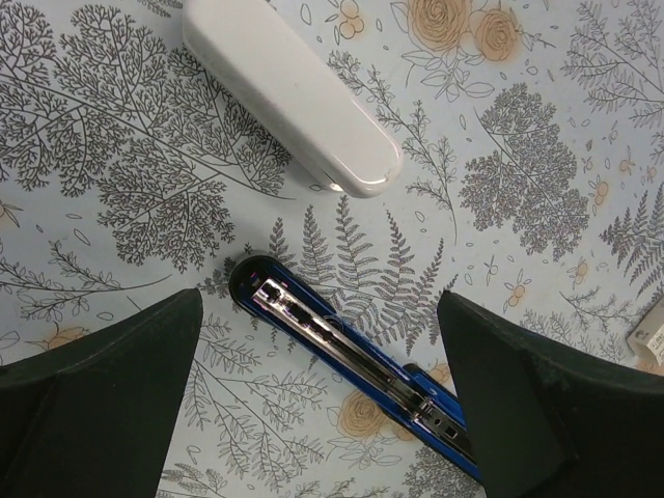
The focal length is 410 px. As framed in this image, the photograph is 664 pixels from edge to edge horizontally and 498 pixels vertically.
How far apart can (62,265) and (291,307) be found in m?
0.104

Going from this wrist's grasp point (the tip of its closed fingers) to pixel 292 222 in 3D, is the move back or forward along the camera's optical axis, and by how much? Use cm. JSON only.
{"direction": "forward", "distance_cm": 6.3}

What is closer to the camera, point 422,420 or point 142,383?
point 142,383

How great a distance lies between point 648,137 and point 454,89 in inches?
6.88

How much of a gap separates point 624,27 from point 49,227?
349 millimetres

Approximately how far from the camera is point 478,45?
0.739 ft

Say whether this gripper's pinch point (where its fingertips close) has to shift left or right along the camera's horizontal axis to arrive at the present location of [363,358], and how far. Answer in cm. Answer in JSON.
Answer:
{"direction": "right", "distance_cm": 2.2}

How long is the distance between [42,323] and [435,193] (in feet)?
0.695

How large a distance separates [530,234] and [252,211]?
0.189 metres

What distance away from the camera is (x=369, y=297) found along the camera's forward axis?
0.241m

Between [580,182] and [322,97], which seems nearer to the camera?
[322,97]

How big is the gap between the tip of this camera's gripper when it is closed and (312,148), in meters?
0.060

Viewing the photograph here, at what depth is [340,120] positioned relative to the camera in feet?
0.520

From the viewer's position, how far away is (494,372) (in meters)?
0.102

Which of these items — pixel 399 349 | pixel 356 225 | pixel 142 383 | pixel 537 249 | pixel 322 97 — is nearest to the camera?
pixel 142 383

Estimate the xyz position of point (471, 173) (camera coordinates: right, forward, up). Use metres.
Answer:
(0.089, 0.245, 0.048)

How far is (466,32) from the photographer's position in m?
0.221

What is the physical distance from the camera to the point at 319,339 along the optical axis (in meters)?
0.200

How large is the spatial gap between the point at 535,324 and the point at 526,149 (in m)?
0.128

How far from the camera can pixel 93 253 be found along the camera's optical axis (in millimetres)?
183

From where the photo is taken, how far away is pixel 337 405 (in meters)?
0.252

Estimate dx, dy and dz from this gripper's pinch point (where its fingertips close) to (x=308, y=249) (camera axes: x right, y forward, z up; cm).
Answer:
(-0.7, 7.0, 2.0)

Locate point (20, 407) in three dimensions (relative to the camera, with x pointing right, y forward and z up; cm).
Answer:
(-4.7, 6.2, -2.4)

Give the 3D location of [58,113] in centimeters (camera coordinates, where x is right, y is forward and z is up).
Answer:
(-10.9, 16.5, 5.7)

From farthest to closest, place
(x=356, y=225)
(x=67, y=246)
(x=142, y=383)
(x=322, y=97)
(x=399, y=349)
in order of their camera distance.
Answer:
(x=399, y=349), (x=356, y=225), (x=67, y=246), (x=322, y=97), (x=142, y=383)

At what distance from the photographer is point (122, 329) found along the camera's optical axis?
10.3 centimetres

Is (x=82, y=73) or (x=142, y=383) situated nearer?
(x=142, y=383)
